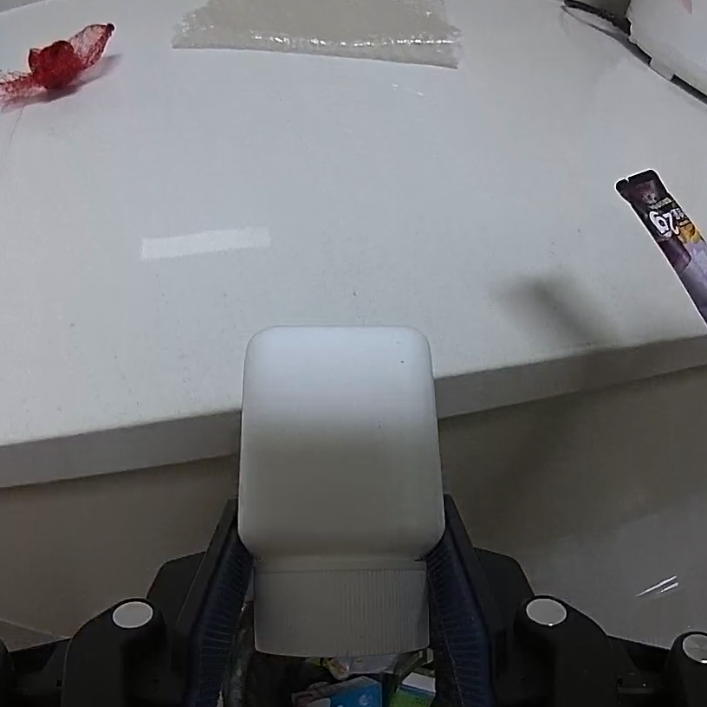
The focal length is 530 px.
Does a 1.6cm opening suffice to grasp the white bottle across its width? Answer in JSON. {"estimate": false}
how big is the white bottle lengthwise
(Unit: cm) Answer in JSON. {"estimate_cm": 6.7}
